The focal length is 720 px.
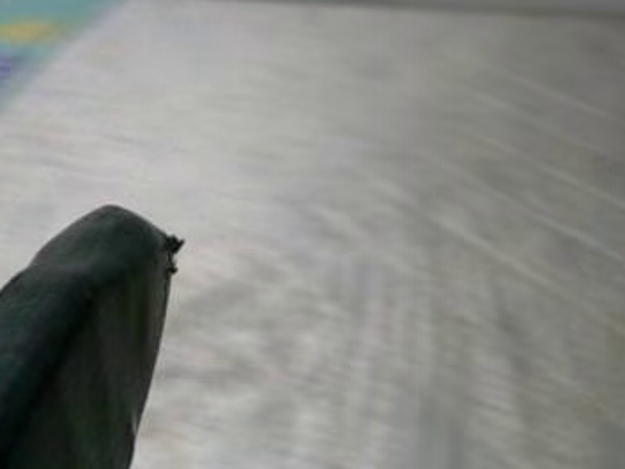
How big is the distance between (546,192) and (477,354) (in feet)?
0.917

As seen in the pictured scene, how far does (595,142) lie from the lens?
0.905 m

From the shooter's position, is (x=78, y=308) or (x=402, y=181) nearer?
(x=78, y=308)

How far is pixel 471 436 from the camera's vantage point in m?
0.559

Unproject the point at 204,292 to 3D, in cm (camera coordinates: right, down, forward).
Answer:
(-10.2, 5.6, 69.3)

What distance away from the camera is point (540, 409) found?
57.8 centimetres

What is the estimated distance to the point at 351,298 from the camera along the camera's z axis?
68.4 centimetres

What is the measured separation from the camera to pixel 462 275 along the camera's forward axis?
2.320 ft

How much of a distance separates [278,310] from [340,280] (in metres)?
0.072

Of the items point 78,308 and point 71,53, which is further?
point 71,53

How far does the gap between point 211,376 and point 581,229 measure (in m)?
0.424

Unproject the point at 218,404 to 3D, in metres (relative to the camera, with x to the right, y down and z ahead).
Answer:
(-0.074, 0.136, 0.586)

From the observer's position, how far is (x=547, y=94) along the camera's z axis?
100.9 centimetres

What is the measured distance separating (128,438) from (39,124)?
940 millimetres

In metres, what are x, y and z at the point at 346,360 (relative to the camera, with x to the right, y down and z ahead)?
(0.029, 0.108, 0.622)

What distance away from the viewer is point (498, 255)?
2.401 ft

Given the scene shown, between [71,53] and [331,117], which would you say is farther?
[71,53]

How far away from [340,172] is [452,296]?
239mm

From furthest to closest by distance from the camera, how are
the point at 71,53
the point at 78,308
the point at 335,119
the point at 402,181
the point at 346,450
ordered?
1. the point at 71,53
2. the point at 335,119
3. the point at 402,181
4. the point at 346,450
5. the point at 78,308

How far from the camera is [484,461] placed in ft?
1.779

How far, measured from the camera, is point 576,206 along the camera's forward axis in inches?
31.48

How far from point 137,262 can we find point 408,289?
0.618m

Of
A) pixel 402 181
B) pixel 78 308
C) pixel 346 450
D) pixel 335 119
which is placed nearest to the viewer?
pixel 78 308
